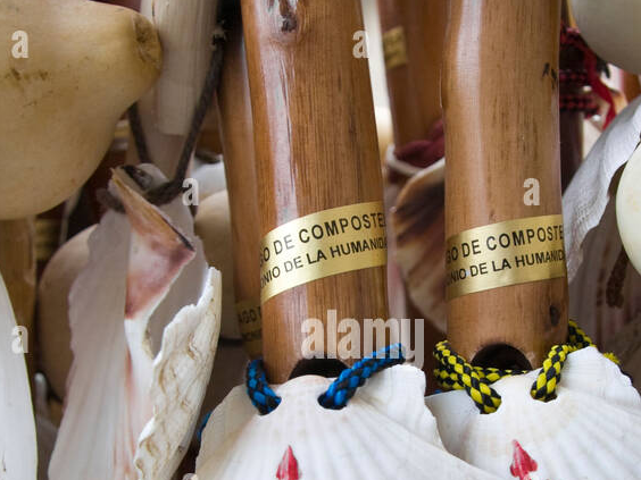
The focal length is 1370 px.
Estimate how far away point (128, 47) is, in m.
0.37
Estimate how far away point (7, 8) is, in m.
0.36
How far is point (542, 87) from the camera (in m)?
0.39
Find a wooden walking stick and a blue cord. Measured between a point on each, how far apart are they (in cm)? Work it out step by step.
Wooden walking stick: pixel (309, 150), depth ~ 37.4 cm
Blue cord: pixel (336, 386), depth ~ 36.2 cm
Difference across the image ~ 6.5 cm
Depth difference = 37.4 - 36.2 = 1.2 cm
Distance = sqrt(difference across the image**2 + depth difference**2) = sqrt(6.5**2 + 1.2**2) = 6.6 cm
